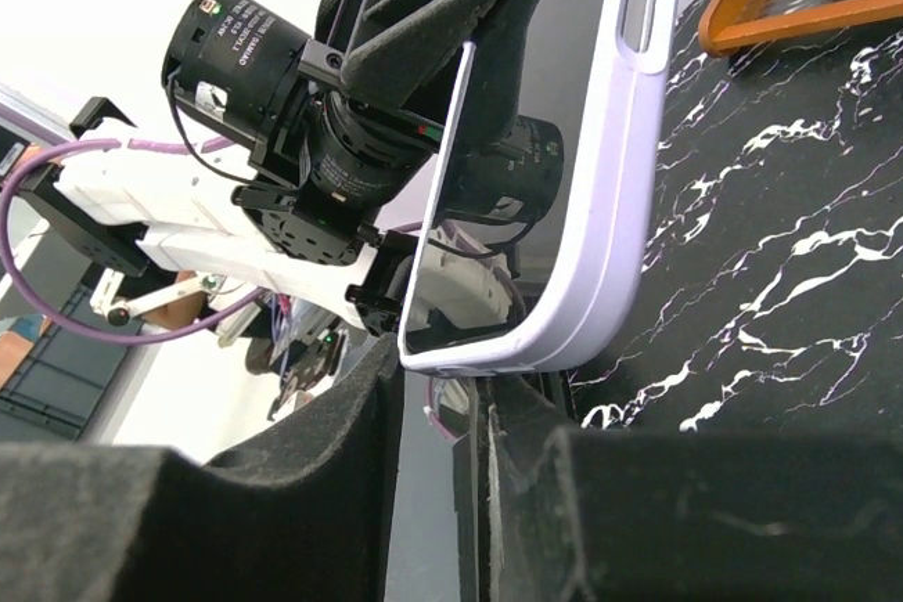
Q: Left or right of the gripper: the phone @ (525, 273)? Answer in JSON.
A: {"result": "right"}
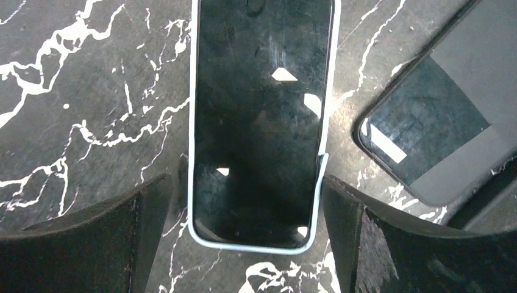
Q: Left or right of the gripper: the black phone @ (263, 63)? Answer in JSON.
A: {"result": "right"}
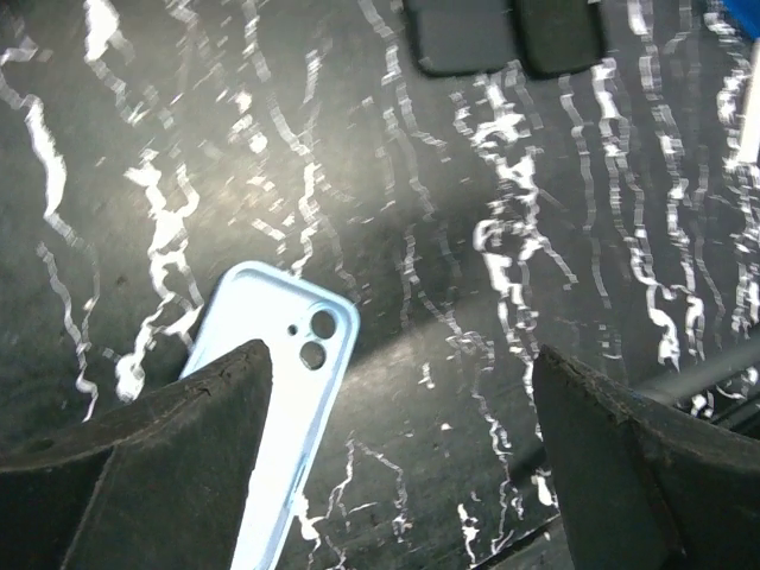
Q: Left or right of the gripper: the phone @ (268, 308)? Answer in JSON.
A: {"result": "left"}
